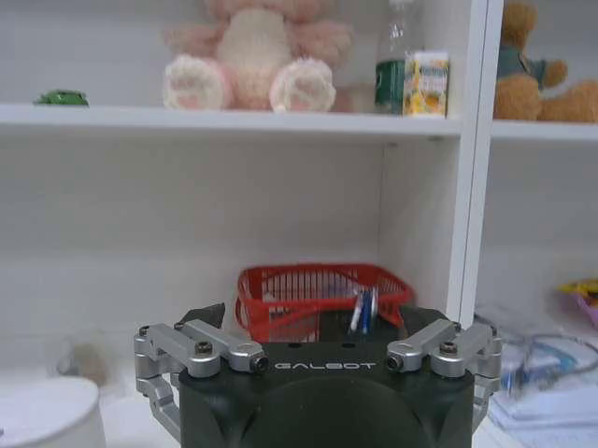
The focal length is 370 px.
the tiny green toy car at (62, 97) depth value (cm) ... 39
foreground pick, the point at (85, 419) vs the point at (163, 236) ... point at (85, 419)
depth reading for the point at (232, 177) (cm) ... 62
